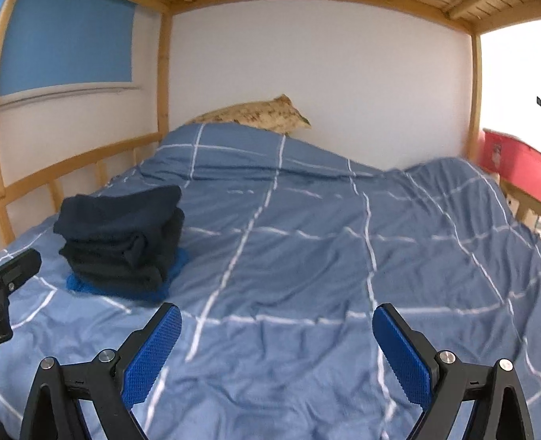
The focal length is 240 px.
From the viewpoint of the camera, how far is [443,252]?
0.530m

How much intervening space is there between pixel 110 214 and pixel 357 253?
533mm

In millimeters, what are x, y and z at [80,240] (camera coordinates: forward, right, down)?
(342, -344, 32)

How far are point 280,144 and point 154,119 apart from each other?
0.961 m

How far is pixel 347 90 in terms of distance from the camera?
1134 mm

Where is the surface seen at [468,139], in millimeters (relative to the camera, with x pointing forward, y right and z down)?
(1034, 1169, -499)

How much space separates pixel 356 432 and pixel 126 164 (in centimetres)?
140.6

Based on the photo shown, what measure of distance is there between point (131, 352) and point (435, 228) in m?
0.806

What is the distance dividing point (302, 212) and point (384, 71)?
102.9cm

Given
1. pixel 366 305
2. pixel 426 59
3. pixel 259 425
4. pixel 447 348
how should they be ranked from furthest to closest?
1. pixel 426 59
2. pixel 366 305
3. pixel 447 348
4. pixel 259 425

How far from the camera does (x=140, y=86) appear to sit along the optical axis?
1.177 m

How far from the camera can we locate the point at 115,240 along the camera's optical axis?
33.1 cm

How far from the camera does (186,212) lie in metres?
0.687

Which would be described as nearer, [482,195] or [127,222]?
[127,222]

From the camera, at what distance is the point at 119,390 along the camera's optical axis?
48 millimetres

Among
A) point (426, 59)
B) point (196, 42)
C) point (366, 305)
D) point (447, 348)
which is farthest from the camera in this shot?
point (196, 42)

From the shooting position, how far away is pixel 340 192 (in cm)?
88.6

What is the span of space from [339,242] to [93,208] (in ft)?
1.808

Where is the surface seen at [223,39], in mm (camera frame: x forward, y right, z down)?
(1122, -280, -1061)

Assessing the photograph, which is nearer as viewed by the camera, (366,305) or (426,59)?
(366,305)

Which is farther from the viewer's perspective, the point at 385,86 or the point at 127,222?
the point at 385,86

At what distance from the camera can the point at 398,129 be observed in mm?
1150

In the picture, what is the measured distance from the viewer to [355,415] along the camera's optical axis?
0.211 m
